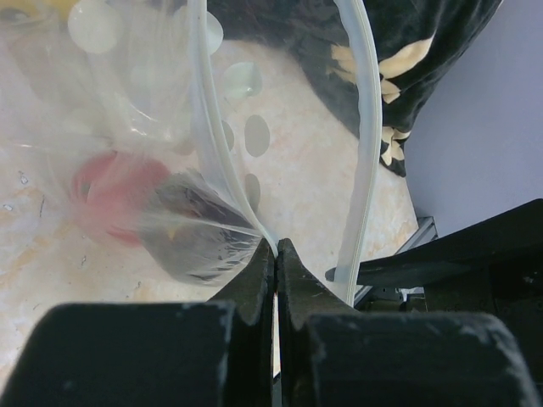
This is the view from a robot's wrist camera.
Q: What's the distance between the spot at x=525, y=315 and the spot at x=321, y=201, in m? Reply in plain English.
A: Just about 0.343 m.
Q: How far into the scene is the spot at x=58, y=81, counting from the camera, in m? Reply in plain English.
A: Depth: 0.290 m.
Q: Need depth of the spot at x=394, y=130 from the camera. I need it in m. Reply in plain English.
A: 0.594 m from the camera.
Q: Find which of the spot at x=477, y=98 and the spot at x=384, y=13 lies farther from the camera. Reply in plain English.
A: The spot at x=477, y=98 is the more distant one.
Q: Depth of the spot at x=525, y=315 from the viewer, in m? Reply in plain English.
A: Roughly 0.167 m from the viewpoint.
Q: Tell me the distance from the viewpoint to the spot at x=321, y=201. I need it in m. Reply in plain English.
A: I'd estimate 0.500 m.
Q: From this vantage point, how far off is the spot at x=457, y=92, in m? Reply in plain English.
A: I'd say 0.618 m.
